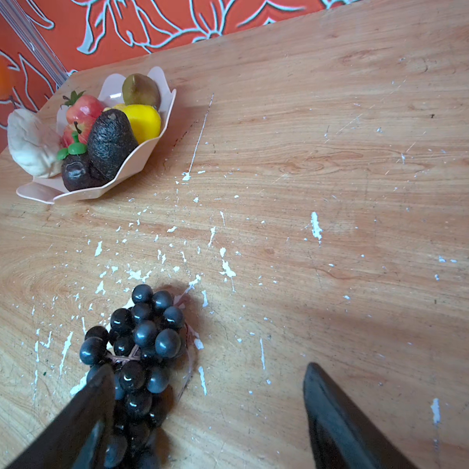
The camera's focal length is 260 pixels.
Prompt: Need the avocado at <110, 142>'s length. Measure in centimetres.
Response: Probably 6.6 centimetres.

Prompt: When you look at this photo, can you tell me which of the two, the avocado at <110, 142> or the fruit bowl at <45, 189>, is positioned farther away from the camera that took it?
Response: It's the fruit bowl.

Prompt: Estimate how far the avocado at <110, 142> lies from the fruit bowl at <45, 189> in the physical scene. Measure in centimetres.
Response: 15.1 centimetres

